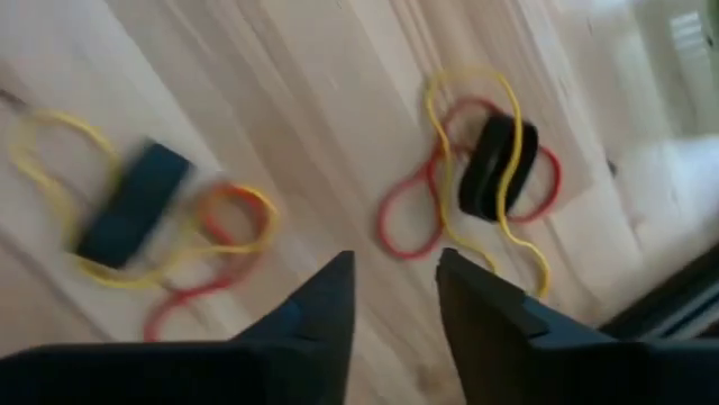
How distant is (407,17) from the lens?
16.9cm

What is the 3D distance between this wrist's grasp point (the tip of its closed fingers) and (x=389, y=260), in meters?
0.082

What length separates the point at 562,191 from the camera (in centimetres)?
20.5

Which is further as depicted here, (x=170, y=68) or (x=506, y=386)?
(x=170, y=68)

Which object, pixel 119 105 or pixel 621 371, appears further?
pixel 119 105

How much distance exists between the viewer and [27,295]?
15.8 centimetres

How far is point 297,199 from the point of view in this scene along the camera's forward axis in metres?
0.175

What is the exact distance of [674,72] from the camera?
0.674 feet

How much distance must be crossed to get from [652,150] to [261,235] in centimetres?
22.6

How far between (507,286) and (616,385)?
0.040 metres

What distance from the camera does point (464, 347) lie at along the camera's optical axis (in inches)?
3.23

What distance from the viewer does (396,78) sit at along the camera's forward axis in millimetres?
174

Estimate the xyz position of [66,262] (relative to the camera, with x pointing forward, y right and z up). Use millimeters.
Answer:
(158, -132, -26)

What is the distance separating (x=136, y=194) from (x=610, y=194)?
0.806 feet

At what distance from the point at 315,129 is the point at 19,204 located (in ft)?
0.417

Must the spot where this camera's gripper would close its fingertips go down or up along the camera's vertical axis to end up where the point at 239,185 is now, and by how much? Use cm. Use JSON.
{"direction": "up", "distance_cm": 2.7}

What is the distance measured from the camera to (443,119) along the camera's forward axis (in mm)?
182

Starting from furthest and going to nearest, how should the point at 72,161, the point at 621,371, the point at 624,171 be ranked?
the point at 624,171 > the point at 72,161 > the point at 621,371

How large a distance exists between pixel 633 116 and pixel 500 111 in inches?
3.31

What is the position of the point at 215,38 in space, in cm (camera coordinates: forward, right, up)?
(15.5, -6.5, 7.0)

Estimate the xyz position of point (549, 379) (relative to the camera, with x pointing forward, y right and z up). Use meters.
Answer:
(0.052, 0.026, -0.025)

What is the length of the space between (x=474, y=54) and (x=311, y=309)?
0.523 ft

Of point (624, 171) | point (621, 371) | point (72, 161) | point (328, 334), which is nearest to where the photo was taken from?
point (621, 371)

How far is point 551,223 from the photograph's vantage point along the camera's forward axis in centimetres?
20.7

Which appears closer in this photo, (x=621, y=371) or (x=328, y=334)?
(x=621, y=371)

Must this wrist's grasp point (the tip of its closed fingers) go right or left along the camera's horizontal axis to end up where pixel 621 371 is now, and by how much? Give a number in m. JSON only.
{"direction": "right", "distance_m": 0.017}

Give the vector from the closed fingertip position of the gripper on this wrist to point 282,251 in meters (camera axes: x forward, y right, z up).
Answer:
(0.068, -0.051, -0.005)
